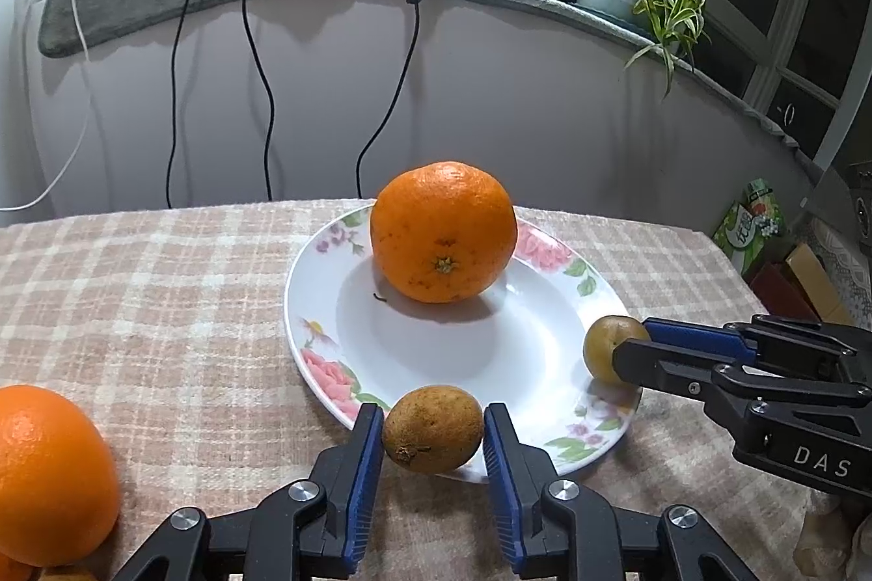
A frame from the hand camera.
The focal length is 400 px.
Is it a mistake to think the brown fruit @ [435, 427] is larger in real life than the large orange @ [442, 224]?
yes
If the robot must push one through a tight opening, which is the safer choice, the large orange @ [442, 224] or the brown fruit @ [435, 427]?
the brown fruit
Rejecting the object shown higher in the frame, which of the large orange @ [442, 224] or the brown fruit @ [435, 427] would be chosen?
the brown fruit
